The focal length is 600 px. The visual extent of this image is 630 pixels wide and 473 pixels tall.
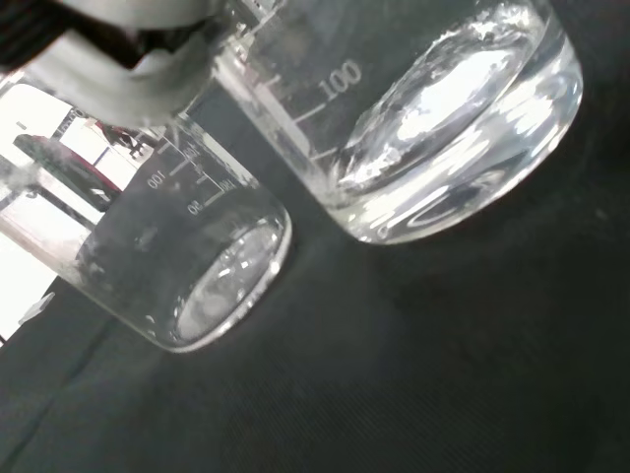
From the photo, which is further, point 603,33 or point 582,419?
point 603,33

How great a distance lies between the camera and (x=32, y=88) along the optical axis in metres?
0.16

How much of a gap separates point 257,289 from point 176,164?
4.5 centimetres

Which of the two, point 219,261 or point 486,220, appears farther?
point 219,261

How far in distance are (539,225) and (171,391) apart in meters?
0.12

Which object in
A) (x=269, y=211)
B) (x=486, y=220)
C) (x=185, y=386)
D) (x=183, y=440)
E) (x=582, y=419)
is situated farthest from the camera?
(x=269, y=211)

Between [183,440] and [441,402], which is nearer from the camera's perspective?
[441,402]

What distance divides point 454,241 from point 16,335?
0.41 metres

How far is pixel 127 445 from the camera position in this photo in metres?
0.18

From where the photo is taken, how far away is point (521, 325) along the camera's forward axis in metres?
0.10

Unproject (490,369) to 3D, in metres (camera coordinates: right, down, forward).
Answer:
(0.028, 0.021, 0.098)

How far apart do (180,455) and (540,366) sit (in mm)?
97

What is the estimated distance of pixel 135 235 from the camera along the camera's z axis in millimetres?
179

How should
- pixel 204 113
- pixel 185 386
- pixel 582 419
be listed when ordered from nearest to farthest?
pixel 582 419, pixel 185 386, pixel 204 113

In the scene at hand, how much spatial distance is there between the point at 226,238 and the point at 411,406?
9.9 cm

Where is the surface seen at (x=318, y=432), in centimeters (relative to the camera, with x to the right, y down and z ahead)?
(0.0, 3.8, 11.9)

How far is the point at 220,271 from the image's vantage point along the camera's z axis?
0.19 m

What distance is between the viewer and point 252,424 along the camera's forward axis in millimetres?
138

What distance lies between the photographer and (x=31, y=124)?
0.16 meters

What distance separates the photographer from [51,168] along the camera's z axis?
16.6 centimetres

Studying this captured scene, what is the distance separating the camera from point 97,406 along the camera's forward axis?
0.714 ft

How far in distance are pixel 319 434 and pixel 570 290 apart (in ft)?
0.18

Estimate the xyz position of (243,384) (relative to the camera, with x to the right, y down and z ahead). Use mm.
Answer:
(-19, 37, 153)
